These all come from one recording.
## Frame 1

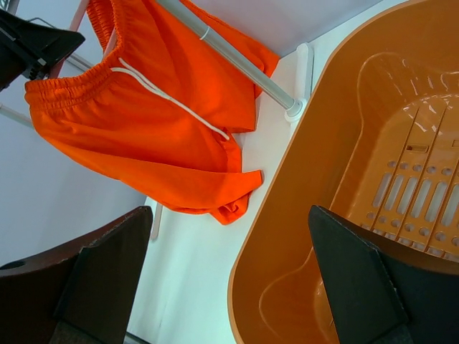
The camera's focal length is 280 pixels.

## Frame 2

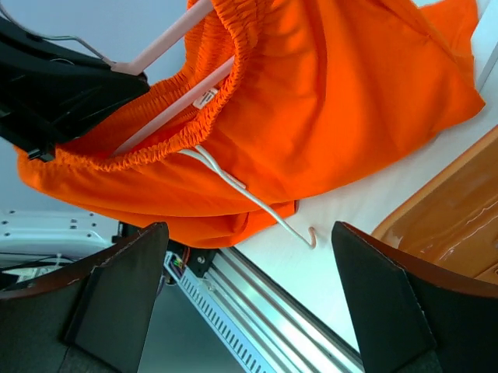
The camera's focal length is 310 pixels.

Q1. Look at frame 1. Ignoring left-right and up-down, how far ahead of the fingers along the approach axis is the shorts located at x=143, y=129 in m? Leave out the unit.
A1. 0.308

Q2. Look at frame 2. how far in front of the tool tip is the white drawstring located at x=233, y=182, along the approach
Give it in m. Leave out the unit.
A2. 0.138

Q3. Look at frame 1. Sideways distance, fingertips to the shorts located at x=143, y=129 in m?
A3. left by 0.157

